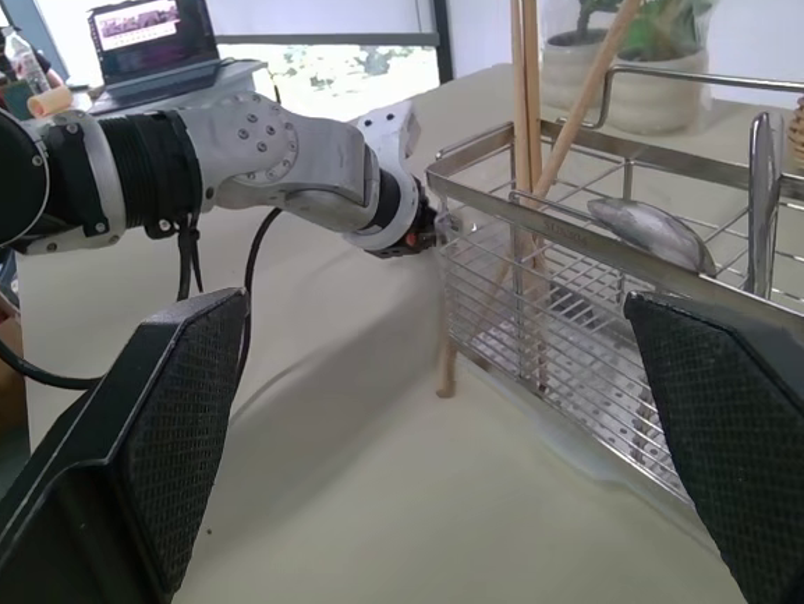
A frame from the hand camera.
[request] To grasp the metal spoon at column 651, row 230, what opening width is needed?
[reply] 16 mm
[request] How long do you think the metal spoon at column 651, row 230 is?
[reply] 47 mm
